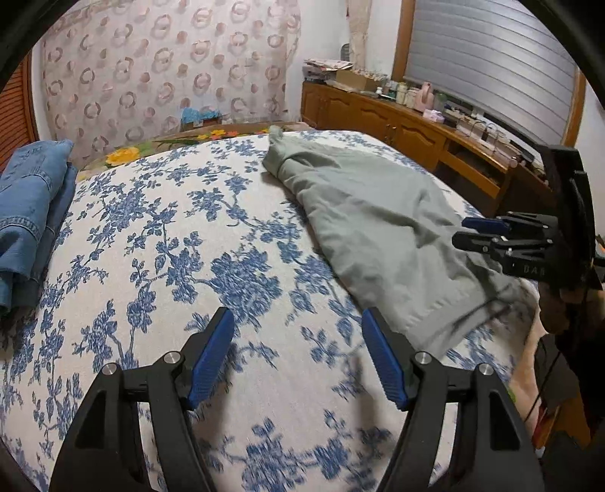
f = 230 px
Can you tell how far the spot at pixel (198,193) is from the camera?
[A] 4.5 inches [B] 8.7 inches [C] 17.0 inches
B

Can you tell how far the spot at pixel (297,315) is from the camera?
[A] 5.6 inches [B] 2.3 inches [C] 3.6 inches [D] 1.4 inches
A

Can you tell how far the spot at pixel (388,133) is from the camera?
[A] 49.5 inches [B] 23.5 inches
A

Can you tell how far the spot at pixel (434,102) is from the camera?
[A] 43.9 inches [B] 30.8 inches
A

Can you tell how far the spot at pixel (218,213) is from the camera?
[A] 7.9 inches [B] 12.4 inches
A

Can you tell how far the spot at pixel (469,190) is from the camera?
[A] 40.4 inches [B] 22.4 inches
A

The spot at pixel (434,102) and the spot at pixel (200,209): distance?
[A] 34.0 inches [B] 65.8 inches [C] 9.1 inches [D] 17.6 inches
B

